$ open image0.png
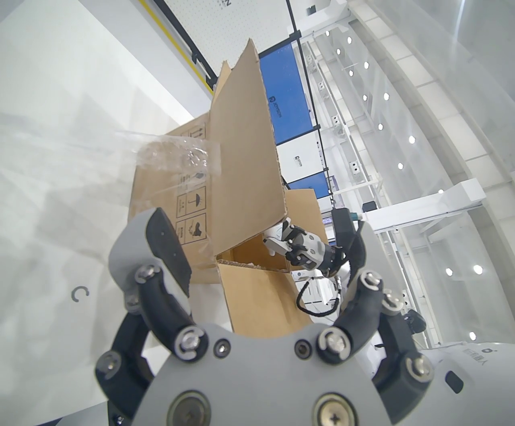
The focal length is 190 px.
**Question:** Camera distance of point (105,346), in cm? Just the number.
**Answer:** 22.0

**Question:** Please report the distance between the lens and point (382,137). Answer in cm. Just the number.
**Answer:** 606.7

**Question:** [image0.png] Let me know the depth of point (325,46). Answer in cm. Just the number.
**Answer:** 678.1

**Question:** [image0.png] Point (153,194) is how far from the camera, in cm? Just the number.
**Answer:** 29.4

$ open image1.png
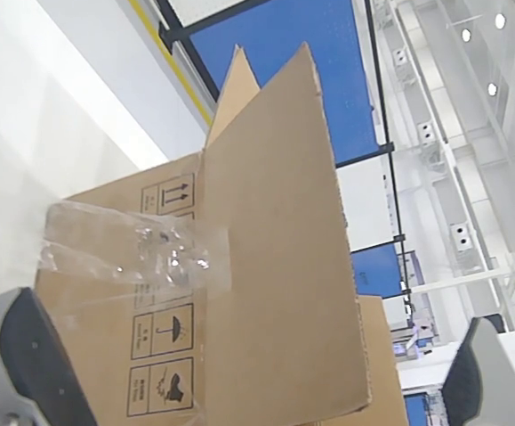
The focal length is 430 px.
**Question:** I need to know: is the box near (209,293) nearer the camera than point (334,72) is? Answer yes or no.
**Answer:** Yes

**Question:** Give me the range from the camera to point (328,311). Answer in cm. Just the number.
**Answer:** 20.4

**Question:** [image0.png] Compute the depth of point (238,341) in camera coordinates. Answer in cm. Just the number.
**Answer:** 6.0

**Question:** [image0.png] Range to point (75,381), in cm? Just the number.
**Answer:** 18.3

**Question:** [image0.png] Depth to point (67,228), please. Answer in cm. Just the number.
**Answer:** 22.3

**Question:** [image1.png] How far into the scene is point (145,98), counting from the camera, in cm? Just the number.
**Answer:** 219.0

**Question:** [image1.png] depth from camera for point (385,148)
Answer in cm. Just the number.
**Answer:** 340.3

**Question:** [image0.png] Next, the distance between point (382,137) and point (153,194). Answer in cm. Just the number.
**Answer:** 741.2

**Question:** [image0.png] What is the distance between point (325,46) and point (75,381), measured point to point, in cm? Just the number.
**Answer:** 945.6

